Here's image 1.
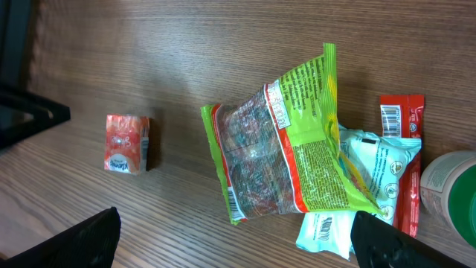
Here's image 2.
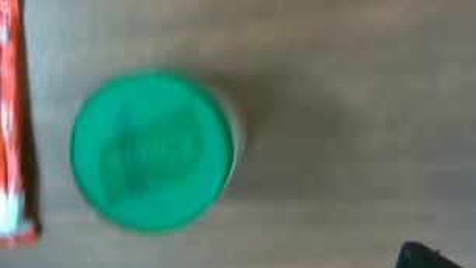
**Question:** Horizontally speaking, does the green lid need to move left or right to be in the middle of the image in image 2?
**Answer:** right

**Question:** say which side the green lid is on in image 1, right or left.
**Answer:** right

